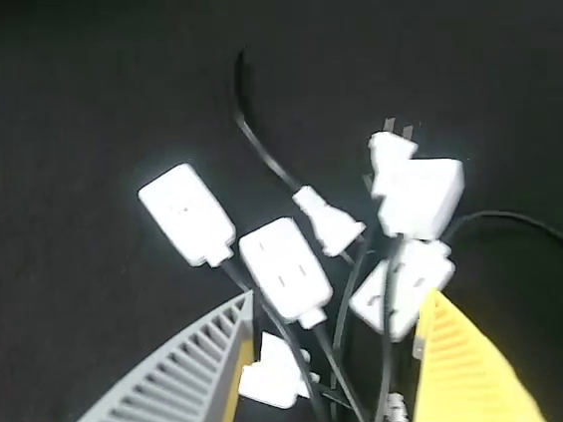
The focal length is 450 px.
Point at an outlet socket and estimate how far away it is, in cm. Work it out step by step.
Pixel: (284, 270)
Edge pixels: (261, 228), (318, 323)
Size in pixels = sqrt((318 - 261)^2 + (323 - 228)^2) = 111 px
Actual size ≈ 5.6 cm
Depth = focal length * actual size / size in pixels = 450 * 5.6 / 111 = 22.7 cm
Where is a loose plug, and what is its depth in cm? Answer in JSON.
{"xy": [327, 222], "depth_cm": 23.8}
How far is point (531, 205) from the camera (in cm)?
26.2
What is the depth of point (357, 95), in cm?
28.1
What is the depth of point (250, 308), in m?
0.12
